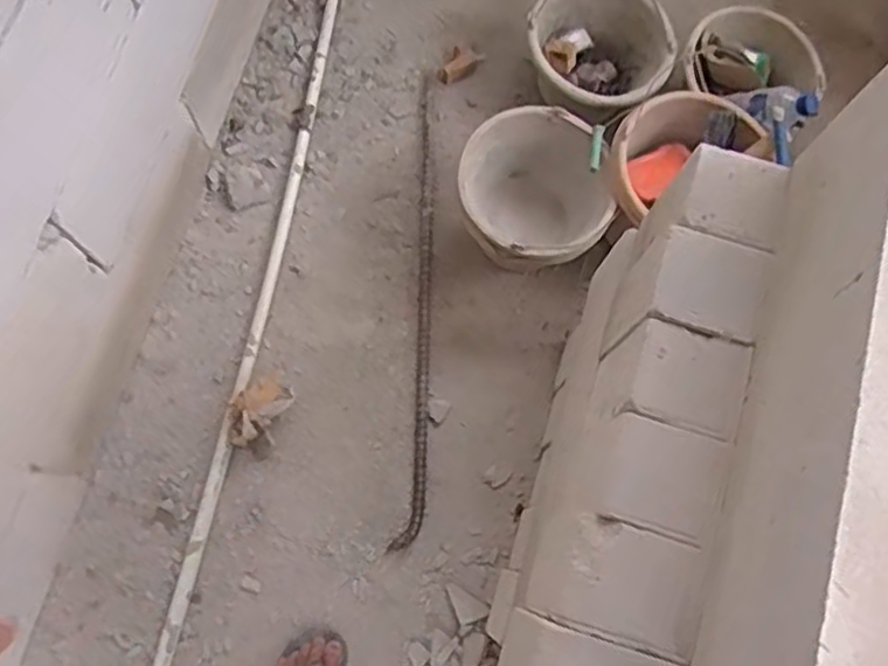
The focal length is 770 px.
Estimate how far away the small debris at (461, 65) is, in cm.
145.5
